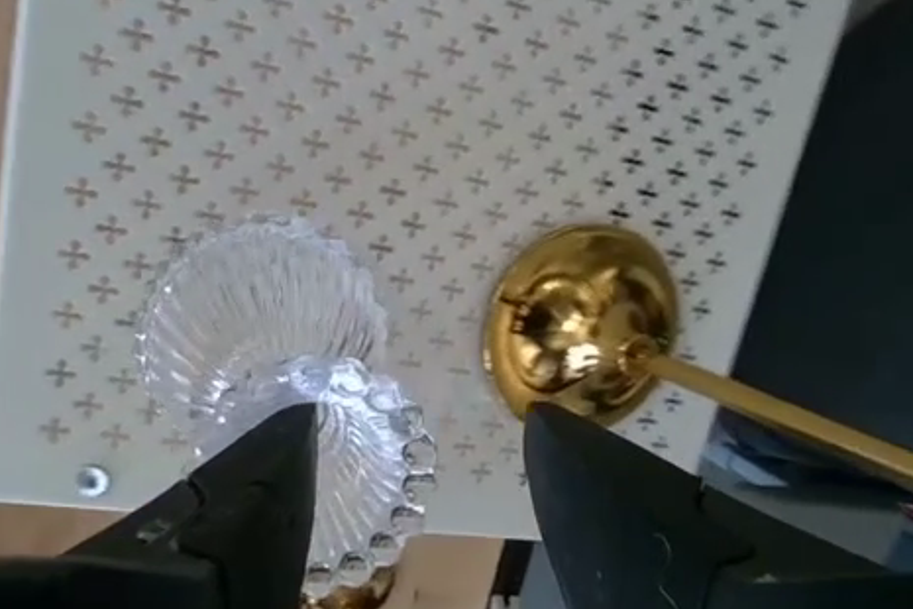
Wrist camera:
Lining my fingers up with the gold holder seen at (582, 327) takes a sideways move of 0.055 metres right.
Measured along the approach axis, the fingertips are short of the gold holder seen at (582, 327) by 0.084 metres.
